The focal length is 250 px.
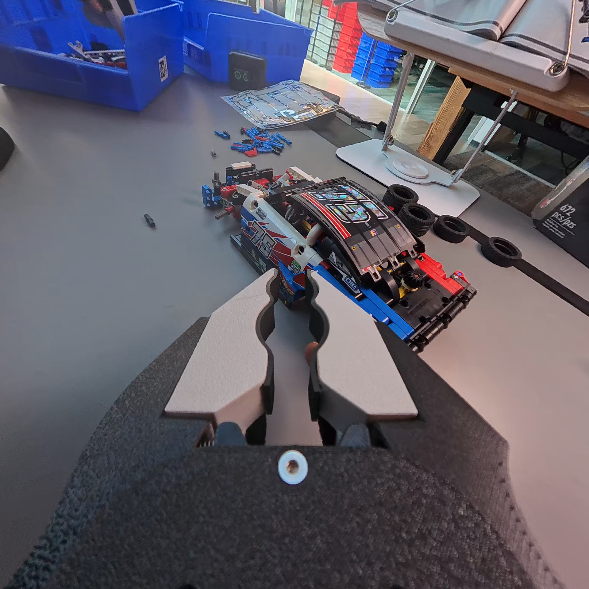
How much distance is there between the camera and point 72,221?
0.225 meters

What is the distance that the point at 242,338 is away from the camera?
0.086 metres

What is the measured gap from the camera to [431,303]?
0.177 metres

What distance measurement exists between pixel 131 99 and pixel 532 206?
120.31 inches

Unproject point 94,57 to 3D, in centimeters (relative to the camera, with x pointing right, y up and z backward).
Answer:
(-37.3, 44.2, -46.1)

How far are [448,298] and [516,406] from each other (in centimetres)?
10.2

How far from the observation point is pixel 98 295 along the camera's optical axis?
0.185m

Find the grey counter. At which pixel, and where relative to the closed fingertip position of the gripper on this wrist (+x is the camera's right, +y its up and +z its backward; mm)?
[95, 286], offset (-152, -9, -37)

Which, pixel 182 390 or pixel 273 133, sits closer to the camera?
pixel 182 390

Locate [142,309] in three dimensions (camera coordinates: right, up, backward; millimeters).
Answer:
(-114, -12, -185)

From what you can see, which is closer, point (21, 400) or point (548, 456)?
point (21, 400)

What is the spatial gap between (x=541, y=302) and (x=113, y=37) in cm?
86.4

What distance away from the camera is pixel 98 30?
493 mm

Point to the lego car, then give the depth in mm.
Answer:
(344, 252), 169 mm

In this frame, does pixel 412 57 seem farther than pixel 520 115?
No

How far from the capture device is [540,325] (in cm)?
25.4

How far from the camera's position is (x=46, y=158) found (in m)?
0.273

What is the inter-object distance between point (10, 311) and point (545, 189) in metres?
3.861

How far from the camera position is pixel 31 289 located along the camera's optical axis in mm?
178
